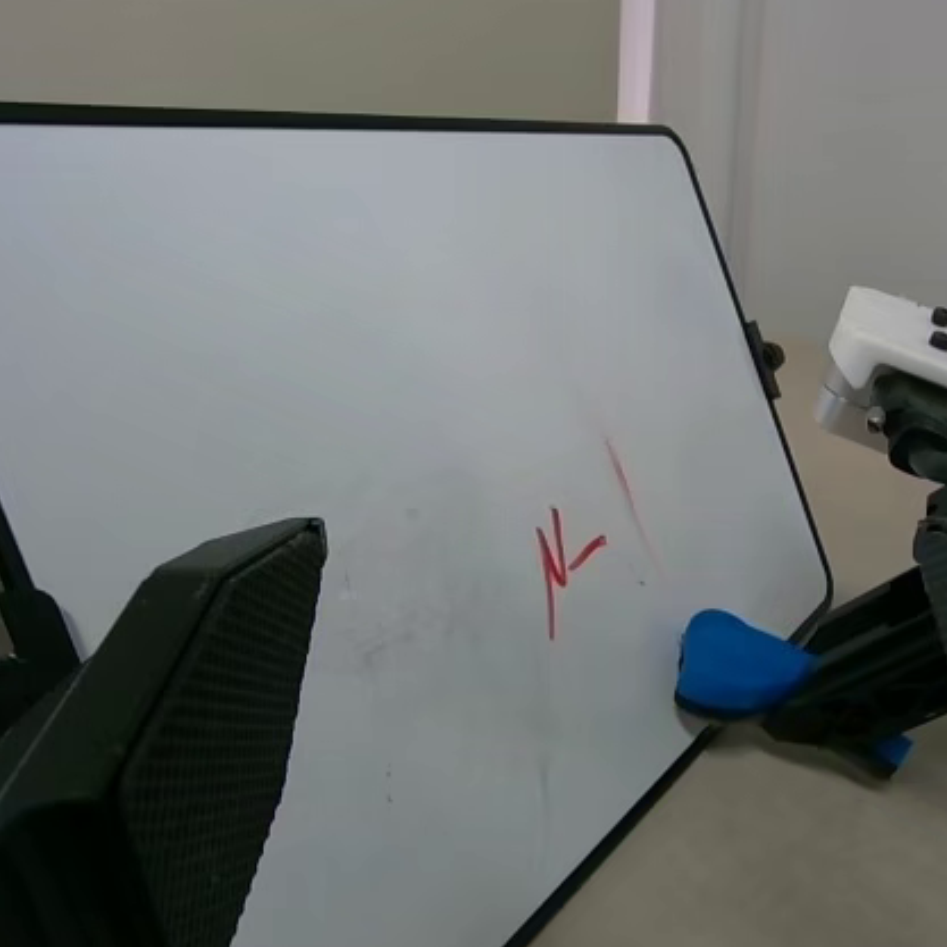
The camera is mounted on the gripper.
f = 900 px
Moving the blue eraser the least distance sideways to touch a side border, which border, right or left, would it touch?
right
To tow the blue eraser further from the centre of the photo, which side of it should the rope be tied to, left or right?
right
